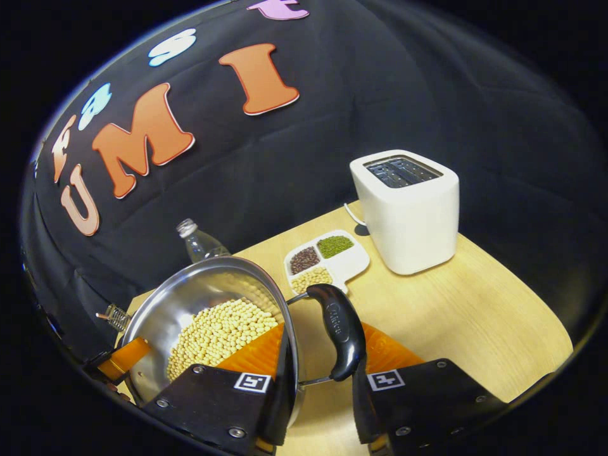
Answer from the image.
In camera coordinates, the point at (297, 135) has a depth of 55 cm.
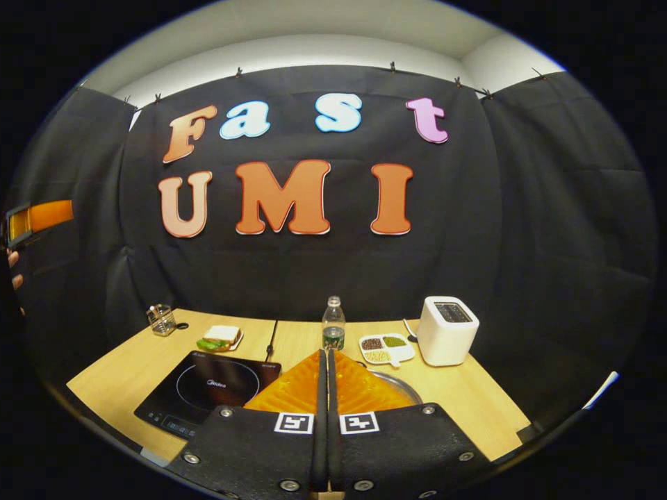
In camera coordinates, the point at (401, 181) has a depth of 82 cm.
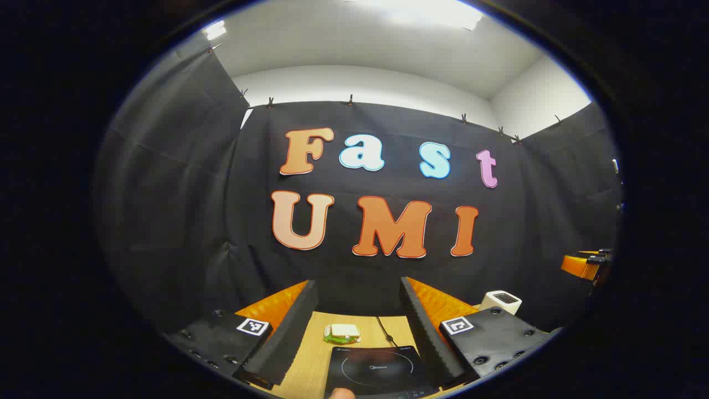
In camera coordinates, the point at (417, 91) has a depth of 153 cm.
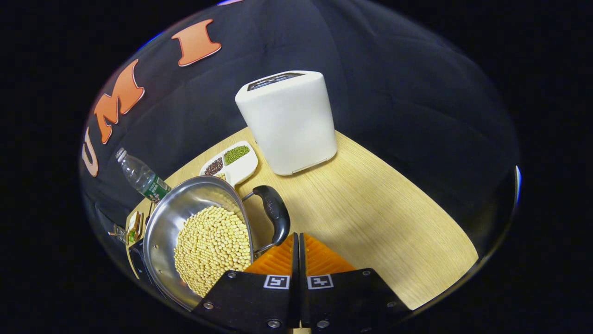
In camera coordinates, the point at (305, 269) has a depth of 8 cm.
